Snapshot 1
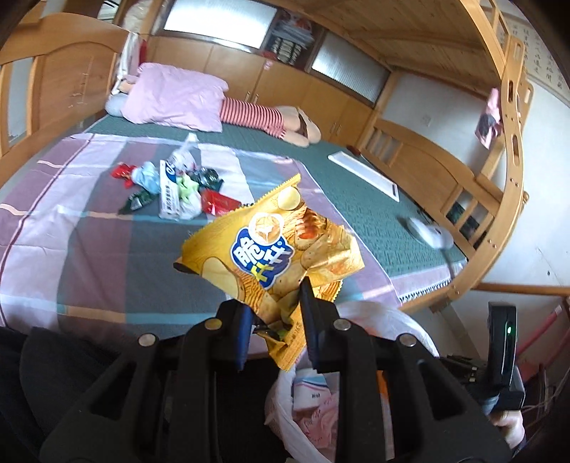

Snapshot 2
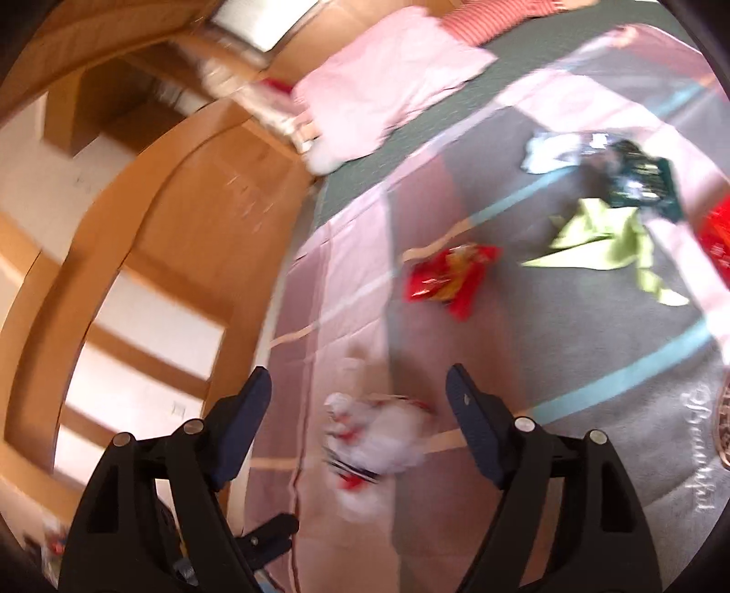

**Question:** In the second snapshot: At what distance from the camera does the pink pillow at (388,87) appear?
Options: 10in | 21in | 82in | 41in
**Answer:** 21in

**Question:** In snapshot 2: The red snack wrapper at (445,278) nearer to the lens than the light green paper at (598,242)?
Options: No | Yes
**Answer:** No

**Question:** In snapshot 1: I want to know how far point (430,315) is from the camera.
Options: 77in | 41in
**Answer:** 41in

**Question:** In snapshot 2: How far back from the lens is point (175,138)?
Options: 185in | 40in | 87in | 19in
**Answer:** 19in

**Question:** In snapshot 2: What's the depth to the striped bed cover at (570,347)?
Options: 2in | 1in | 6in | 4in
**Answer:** 6in

